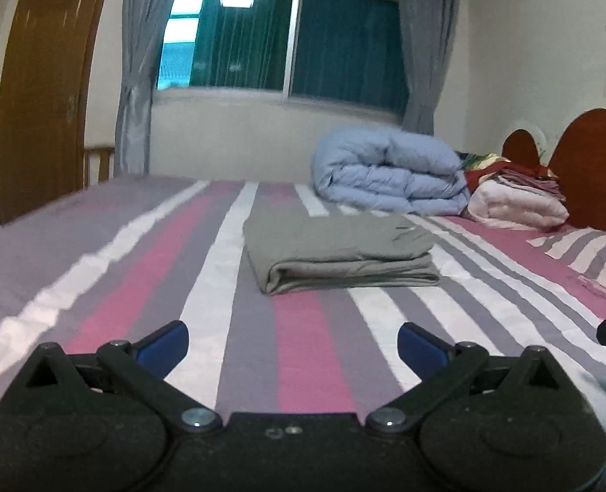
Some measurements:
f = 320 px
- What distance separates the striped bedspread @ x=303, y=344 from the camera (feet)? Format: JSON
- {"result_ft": 1.0}
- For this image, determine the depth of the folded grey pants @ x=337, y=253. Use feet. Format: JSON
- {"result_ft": 1.4}
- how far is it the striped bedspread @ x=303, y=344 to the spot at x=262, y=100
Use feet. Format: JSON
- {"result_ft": 5.6}
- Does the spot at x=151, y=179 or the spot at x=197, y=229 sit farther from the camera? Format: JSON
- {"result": "spot at x=151, y=179"}
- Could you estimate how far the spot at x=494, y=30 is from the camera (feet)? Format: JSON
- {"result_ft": 4.7}
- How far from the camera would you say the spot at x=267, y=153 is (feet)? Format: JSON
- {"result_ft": 5.9}
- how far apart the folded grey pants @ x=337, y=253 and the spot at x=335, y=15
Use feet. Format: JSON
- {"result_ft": 6.2}
